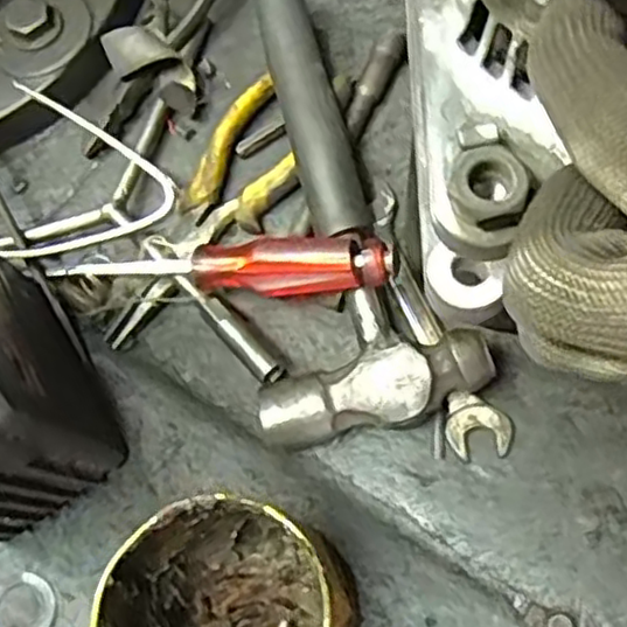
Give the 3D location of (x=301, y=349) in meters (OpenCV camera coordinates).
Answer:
(-0.006, 0.018, 0.397)

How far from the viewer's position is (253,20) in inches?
18.18

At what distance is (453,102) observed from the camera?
205 mm

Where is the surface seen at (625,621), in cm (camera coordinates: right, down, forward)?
(13.1, 12.9, 33.6)

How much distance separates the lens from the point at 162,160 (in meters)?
0.436

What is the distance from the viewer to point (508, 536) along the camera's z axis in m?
0.352

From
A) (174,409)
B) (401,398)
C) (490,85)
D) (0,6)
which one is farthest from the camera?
(0,6)

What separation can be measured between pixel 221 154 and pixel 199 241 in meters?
0.049

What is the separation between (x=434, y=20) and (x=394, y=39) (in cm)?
22.3

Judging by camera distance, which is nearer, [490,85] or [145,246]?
[490,85]

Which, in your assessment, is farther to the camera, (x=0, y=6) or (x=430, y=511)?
(x=0, y=6)

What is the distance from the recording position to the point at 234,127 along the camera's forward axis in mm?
419

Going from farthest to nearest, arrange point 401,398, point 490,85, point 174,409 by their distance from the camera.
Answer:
point 174,409 → point 401,398 → point 490,85

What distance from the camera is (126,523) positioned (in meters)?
0.374

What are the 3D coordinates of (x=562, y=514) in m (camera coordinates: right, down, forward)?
(0.110, 0.088, 0.351)

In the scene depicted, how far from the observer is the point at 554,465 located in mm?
359

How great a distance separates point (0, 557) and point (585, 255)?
0.318 m

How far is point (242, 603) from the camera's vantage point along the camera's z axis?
13.11 inches

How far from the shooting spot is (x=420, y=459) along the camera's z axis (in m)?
0.368

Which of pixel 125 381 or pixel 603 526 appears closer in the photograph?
pixel 603 526

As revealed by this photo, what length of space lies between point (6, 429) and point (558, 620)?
0.235 m

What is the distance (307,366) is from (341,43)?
0.193 meters

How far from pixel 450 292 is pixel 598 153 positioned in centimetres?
9.1
